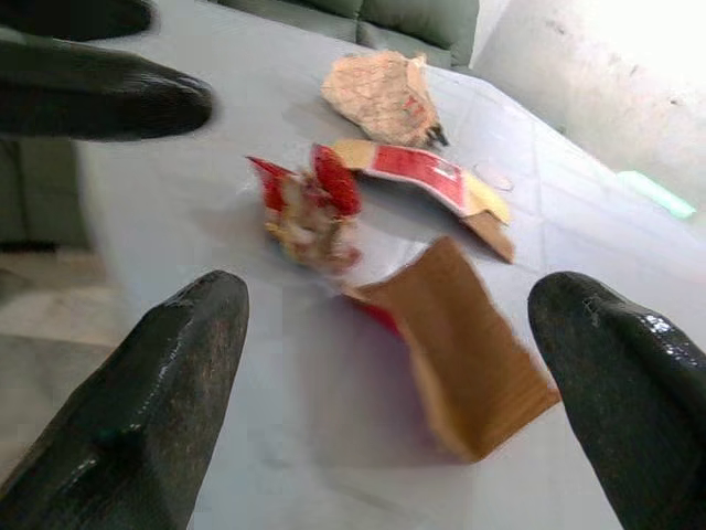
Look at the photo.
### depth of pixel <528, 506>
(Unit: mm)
The range from the camera to pixel <528, 506> is 190 mm.

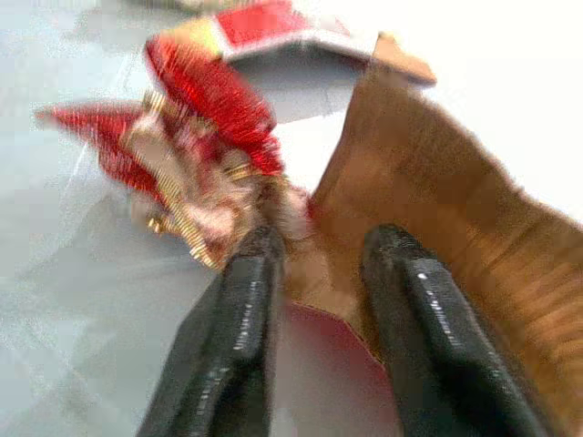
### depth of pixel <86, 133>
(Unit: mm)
The range from the camera to pixel <86, 133> is 115 mm.

